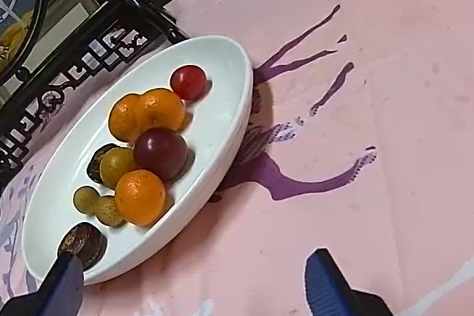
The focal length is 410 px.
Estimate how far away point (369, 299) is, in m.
0.090
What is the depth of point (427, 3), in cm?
24.2
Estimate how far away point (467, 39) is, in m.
0.200
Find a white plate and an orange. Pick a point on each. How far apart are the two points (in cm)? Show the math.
White plate: at (204, 138), depth ≈ 31.0 cm
Orange: at (138, 191), depth ≈ 26.7 cm
Offset across the image ≈ 5.8 cm
Depth offset = 31.0 - 26.7 = 4.3 cm
Total distance = √(offset across the image² + depth offset²) = √(5.8² + 4.3²) = 7.2 cm
